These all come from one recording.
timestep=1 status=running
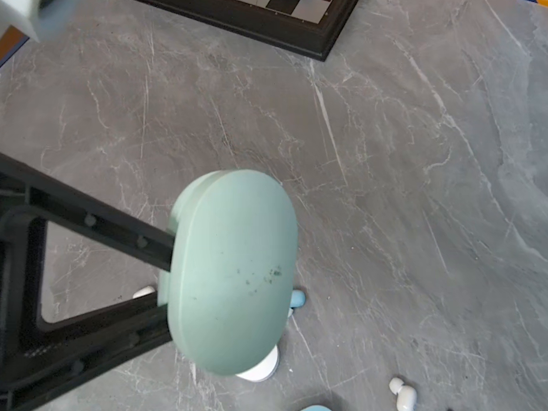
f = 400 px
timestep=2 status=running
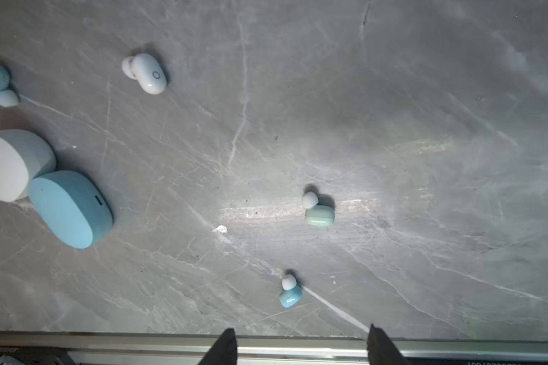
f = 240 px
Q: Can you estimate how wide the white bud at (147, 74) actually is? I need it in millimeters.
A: 17
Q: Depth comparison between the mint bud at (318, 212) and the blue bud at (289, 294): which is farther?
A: blue bud
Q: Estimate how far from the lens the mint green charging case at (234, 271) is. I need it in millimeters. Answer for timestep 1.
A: 117
